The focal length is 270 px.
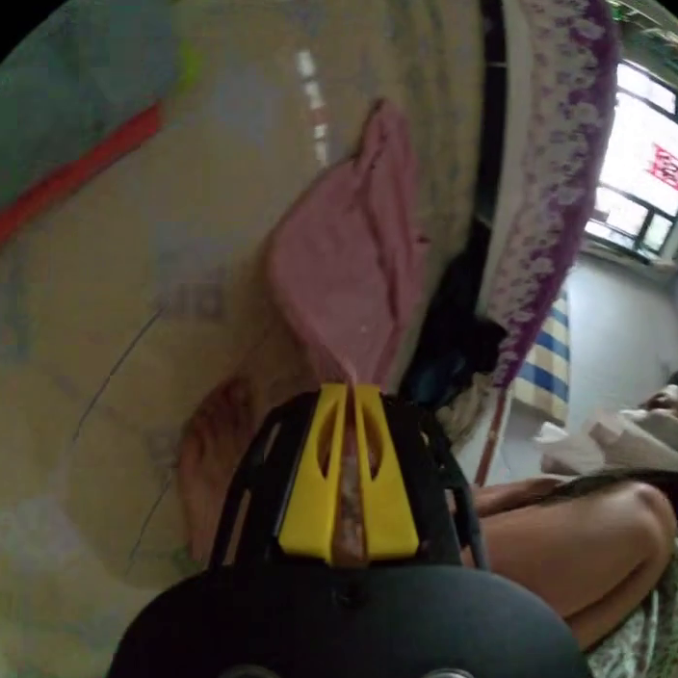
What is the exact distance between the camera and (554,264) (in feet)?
2.951

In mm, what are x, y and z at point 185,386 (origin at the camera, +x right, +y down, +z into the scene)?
(-142, 39, 224)

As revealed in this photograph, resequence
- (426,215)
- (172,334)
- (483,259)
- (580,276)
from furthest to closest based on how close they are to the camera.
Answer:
(580,276) → (483,259) → (426,215) → (172,334)

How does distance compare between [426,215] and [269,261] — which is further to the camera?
[426,215]

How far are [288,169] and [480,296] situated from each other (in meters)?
1.218

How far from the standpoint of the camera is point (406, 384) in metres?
0.986

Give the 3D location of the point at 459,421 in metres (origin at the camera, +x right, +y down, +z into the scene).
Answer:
(0.580, 0.383, 1.169)

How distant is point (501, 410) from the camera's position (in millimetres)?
1359

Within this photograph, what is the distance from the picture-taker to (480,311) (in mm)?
1294

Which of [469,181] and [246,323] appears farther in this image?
[469,181]

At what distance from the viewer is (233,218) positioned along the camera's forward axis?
225 millimetres

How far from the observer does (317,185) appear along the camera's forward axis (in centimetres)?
29.7

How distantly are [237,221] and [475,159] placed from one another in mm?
1012

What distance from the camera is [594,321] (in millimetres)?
2116

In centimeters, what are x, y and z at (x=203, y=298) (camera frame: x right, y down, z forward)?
(-11.8, -3.9, 22.3)

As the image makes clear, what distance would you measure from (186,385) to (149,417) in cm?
4.4

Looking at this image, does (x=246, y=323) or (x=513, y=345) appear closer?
(x=246, y=323)

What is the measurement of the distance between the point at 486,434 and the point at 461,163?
1.328m

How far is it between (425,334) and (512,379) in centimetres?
106.9

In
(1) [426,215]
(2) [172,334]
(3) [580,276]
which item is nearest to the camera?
(2) [172,334]

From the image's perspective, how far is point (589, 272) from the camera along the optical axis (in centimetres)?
254.5

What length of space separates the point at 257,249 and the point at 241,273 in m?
0.029

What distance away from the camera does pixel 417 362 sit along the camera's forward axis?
104.2 centimetres
